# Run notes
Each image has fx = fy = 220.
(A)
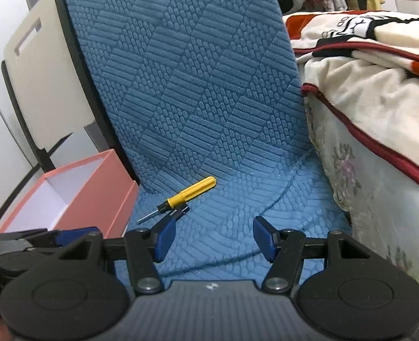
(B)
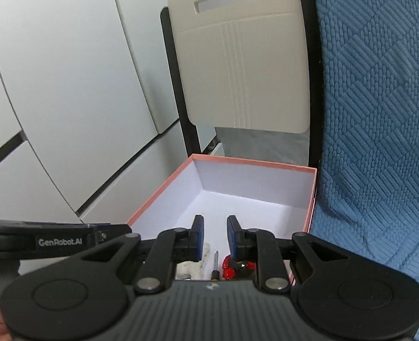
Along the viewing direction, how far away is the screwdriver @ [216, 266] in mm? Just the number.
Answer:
386
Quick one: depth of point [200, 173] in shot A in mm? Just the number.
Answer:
391
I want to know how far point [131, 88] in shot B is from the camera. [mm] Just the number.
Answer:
584
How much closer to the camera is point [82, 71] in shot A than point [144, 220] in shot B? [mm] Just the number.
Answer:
110
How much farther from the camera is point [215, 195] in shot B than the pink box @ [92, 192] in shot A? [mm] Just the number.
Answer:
252
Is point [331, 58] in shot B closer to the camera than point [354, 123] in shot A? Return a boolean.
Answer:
False
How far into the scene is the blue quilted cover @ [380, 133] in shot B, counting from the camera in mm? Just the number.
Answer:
312
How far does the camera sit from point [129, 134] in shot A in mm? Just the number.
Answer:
381
